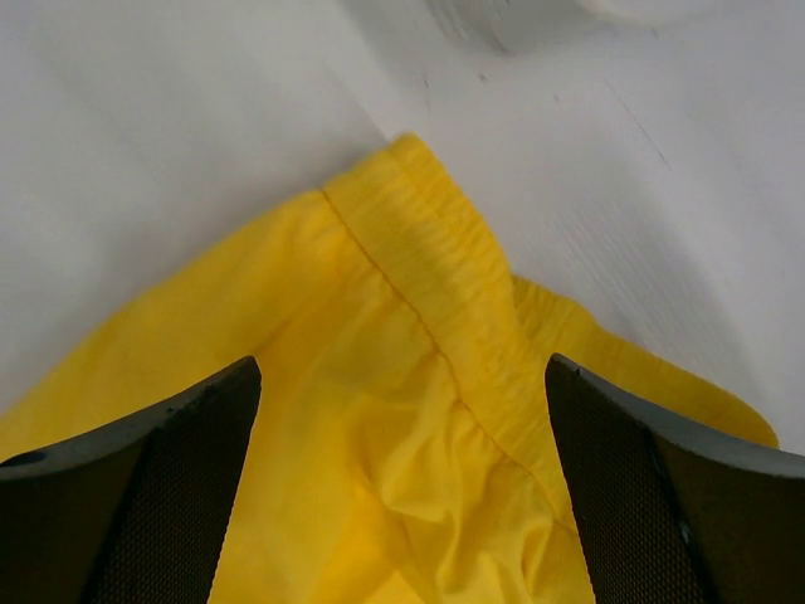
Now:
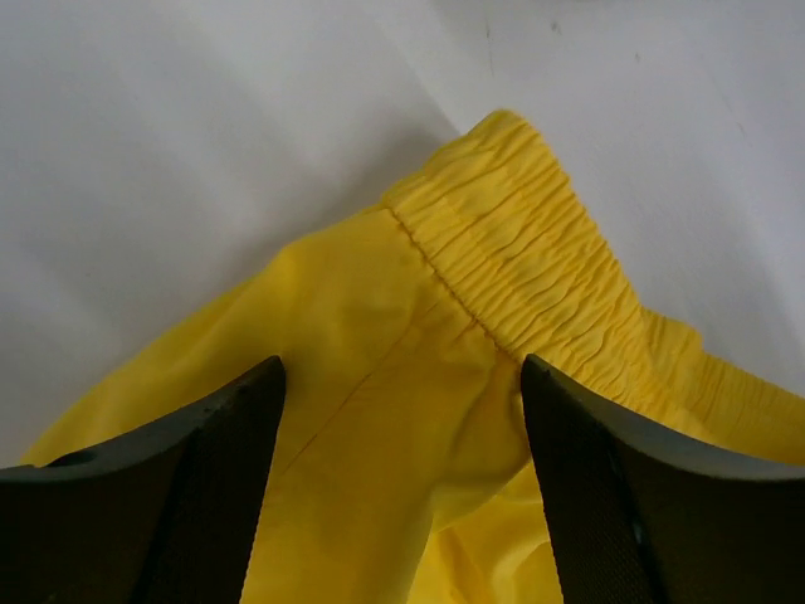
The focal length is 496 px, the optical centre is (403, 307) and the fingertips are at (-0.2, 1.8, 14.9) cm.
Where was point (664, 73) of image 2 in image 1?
[582, 110]
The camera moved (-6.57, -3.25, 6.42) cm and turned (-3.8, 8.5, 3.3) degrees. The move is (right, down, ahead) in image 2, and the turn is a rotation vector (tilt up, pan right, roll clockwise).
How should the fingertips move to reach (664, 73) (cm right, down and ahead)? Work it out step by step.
Same point in image 1: (582, 110)
Lens distortion: small
Without the rotation = (582, 110) rotated by (3.8, -8.5, -3.3) degrees = (494, 72)
Shift in x = 494 - 664 = -170 px
Pixels from centre = 494 - 403 = 91 px
Depth = (focal length * move right - pixels from centre * move ahead) / shift = (496 * (-6.57) - 91 * 6.42) / (-170) = (-3258.72 - 584.22) / (-170) = -3842.94 / (-170) = 22.6 cm
Right of the camera ~ 12.1 cm
Down from the camera ~ -10.9 cm
From the fingertips = (right, down, depth) - fingertips = (12.1, -10.9, 22.6) - (-0.2, 1.8, 14.9) = (12.3, -12.7, 7.7) cm
Between the fingers? no
